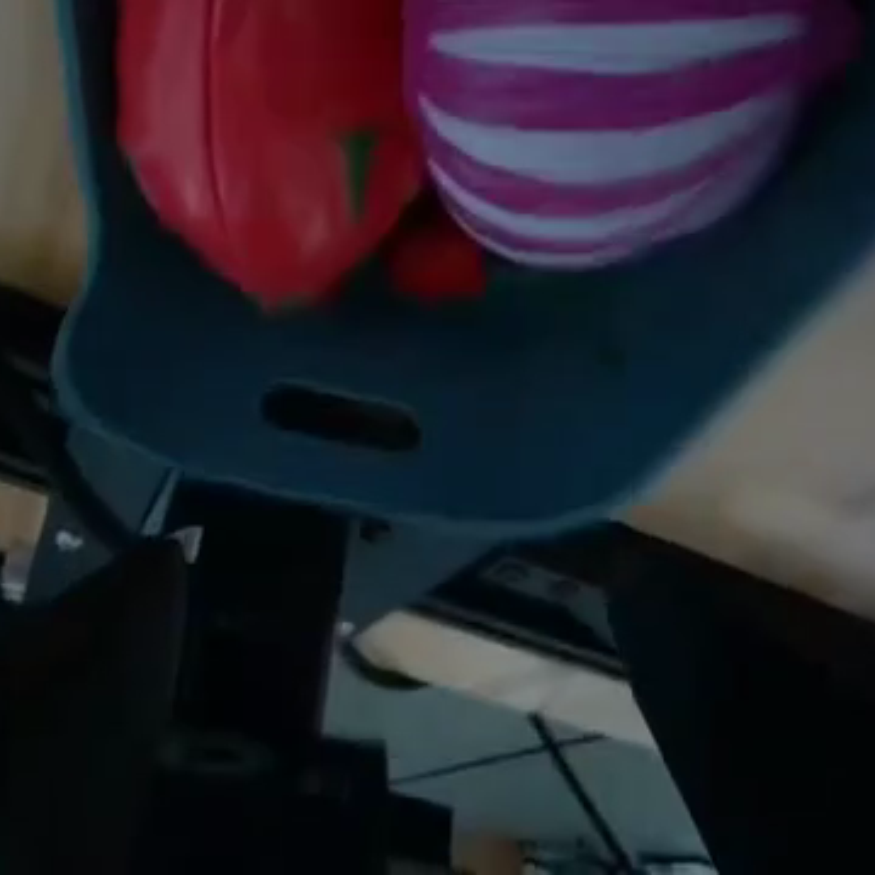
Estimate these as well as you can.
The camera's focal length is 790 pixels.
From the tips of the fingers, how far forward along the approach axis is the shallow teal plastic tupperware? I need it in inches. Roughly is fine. 2
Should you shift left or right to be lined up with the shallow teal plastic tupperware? right
